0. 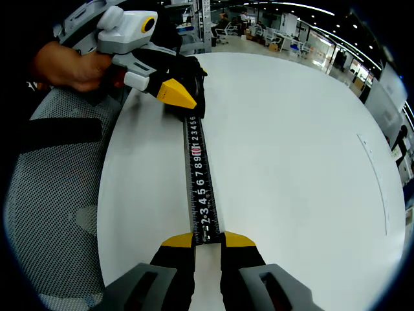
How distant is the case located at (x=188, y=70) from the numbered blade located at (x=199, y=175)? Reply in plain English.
The direct distance between the numbered blade located at (x=199, y=175) and the case located at (x=188, y=70) works out to 154 mm.

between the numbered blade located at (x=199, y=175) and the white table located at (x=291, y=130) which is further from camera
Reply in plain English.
Of the numbered blade located at (x=199, y=175) and the white table located at (x=291, y=130), the one with the larger depth is the white table.

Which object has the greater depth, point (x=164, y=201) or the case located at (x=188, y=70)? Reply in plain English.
Comparing how far point (x=164, y=201) and the case located at (x=188, y=70) are from the camera, the farther is the case located at (x=188, y=70).

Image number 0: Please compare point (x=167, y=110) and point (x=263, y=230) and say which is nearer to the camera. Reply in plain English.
From the camera's viewpoint, the closer of point (x=167, y=110) and point (x=263, y=230) is point (x=263, y=230).

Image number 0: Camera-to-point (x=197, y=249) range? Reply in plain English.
The estimated depth of point (x=197, y=249) from the camera is 117 mm.

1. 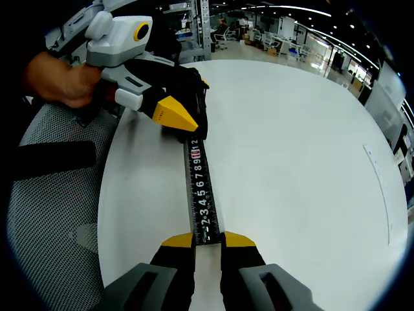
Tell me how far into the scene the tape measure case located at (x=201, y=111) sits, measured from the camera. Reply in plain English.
Judging by eye, the tape measure case located at (x=201, y=111) is 164 mm from the camera.

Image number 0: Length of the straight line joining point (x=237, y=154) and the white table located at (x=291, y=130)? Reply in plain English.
From point (x=237, y=154) to the white table located at (x=291, y=130) it is 103 mm.

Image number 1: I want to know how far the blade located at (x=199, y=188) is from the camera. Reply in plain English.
The camera is separated from the blade located at (x=199, y=188) by 128 mm.

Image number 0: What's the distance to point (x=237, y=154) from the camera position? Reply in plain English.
Point (x=237, y=154) appears at a camera distance of 164 mm.

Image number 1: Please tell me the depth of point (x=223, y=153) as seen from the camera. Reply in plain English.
The estimated depth of point (x=223, y=153) from the camera is 170 mm.

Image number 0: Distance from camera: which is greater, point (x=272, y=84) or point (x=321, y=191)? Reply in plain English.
From the camera's viewpoint, the farther of point (x=272, y=84) and point (x=321, y=191) is point (x=272, y=84).

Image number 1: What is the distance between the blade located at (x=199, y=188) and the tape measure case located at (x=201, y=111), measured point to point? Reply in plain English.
The actual distance between the blade located at (x=199, y=188) and the tape measure case located at (x=201, y=111) is close to 96 mm.

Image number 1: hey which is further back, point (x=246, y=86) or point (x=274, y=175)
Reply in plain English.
Given point (x=246, y=86) and point (x=274, y=175), the farther one from the lens is point (x=246, y=86).

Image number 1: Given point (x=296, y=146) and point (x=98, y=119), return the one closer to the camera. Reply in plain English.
Comparing point (x=296, y=146) with point (x=98, y=119), the nearer to the camera is point (x=296, y=146).

